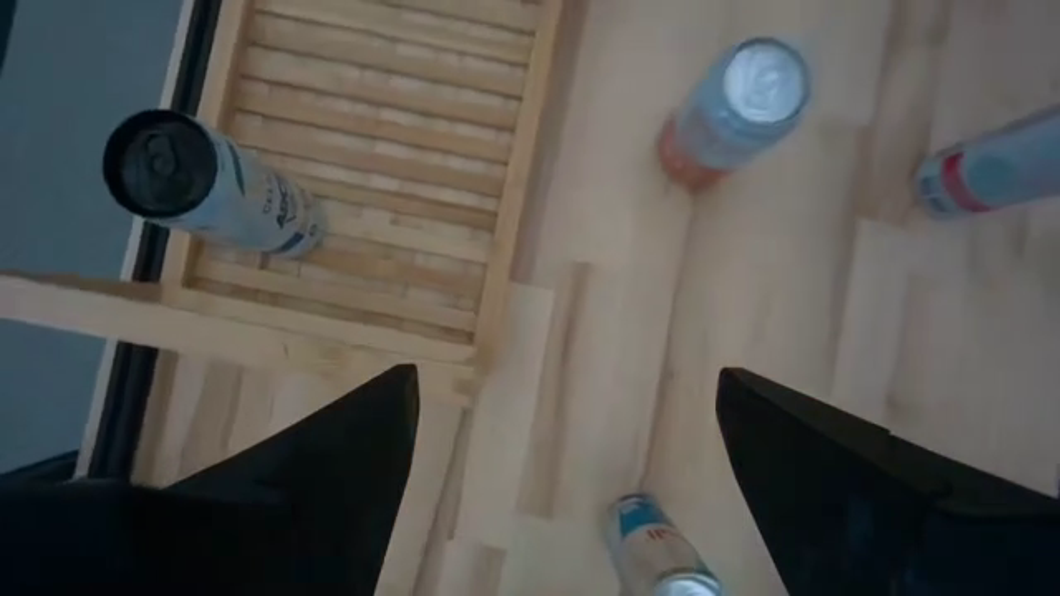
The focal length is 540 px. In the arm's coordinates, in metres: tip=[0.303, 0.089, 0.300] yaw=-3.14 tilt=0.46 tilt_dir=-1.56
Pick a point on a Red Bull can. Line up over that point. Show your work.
Red Bull can: at (996, 173)
Where the gripper would land: (550, 371)
Error right in the image ≈ 0.302 m
Error up in the image ≈ 0.135 m
Image right, in the arm's axes = (cos(yaw), sin(yaw)) = (cos(-3.14), sin(-3.14)) = (-1.000, -0.002)
Image up, in the arm's axes = (-sin(yaw), cos(yaw)) = (0.002, -1.000)
Move = error right · image right + error up · image up = 0.302 · (-1.000, -0.002) + 0.135 · (0.002, -1.000) = (-0.302, -0.136) m
Goal = tip + move = (0.303, 0.089) + (-0.302, -0.136) = (0.001, -0.047) m
Distance to move = √((-0.302)² + (-0.136)²) = 0.331 m
Lined up before moving (within 0.02 m)? 0.331 ≥ 0.02, so no
